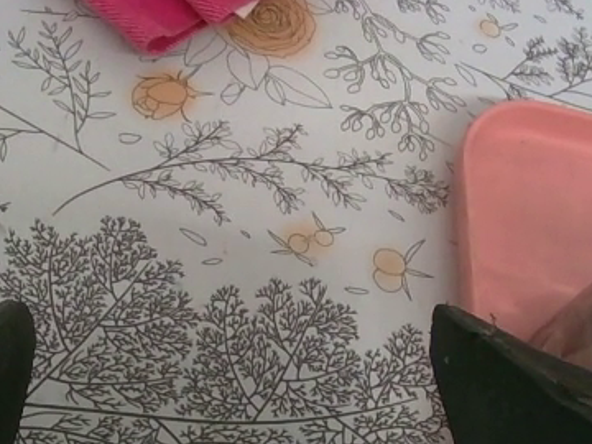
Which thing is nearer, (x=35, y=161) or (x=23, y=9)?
(x=35, y=161)

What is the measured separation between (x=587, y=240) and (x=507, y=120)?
5.0 centimetres

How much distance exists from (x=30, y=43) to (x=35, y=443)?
12.8 cm

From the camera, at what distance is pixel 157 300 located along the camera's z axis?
0.597 ft

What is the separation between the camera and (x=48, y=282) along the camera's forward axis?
17.4 centimetres

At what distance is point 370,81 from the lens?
0.243m

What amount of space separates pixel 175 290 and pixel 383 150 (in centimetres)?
9.2

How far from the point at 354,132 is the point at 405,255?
4.8cm

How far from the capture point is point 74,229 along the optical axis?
183 mm

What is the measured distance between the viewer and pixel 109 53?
0.214 meters

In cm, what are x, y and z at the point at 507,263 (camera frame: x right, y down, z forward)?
(6.9, 1.4, 22.0)

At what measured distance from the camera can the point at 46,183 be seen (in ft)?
0.613

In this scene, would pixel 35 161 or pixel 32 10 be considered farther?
pixel 32 10

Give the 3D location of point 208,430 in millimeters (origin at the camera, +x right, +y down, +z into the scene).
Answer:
(-24, 56, 170)

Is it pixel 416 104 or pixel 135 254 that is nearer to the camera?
pixel 135 254

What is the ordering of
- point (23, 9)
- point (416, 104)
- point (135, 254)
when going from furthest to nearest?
point (416, 104), point (23, 9), point (135, 254)

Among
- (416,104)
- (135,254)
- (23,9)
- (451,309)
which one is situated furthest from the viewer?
(416,104)

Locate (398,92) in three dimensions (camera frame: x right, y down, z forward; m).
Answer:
(0.037, -0.048, 0.245)

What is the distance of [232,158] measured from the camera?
0.211m

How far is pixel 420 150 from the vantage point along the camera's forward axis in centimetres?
23.6

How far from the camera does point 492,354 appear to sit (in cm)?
11.6

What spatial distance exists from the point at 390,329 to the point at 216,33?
12.0 cm
